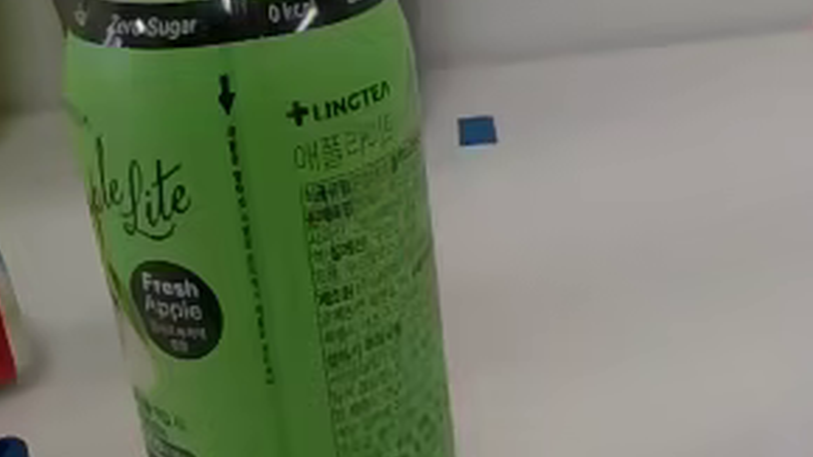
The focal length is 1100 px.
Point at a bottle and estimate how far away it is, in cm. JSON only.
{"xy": [248, 121], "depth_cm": 17.1}
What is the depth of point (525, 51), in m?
0.654
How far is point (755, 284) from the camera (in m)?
0.401
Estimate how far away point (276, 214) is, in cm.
17.7
